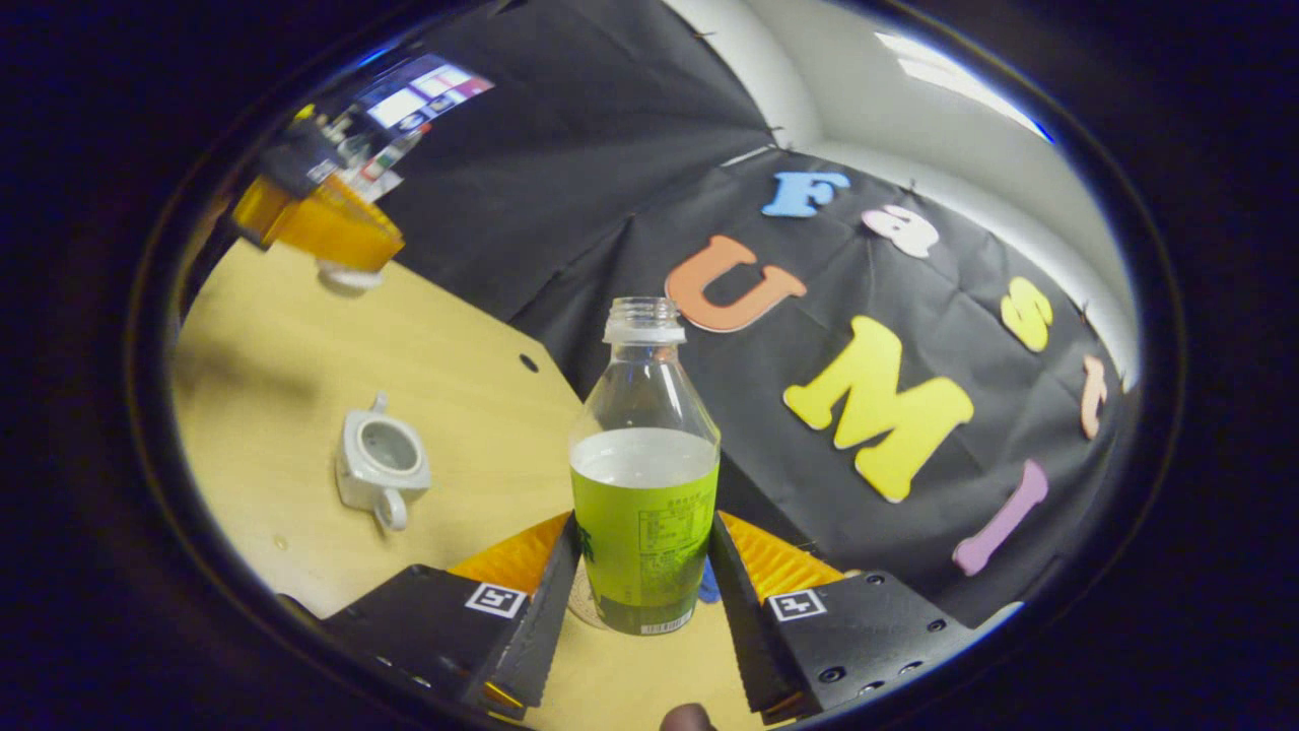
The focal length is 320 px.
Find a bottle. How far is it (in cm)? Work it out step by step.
Location: (642, 438)
Edge pixels: (570, 466), (718, 466)
Apparent span = 718 - 570 = 148 px
Actual span ≈ 5.4 cm
Depth = focal length * actual span / apparent span = 320 * 5.4 / 148 = 11.7 cm
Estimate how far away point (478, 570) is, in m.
0.076
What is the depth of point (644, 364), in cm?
11.9
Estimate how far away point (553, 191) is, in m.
0.802
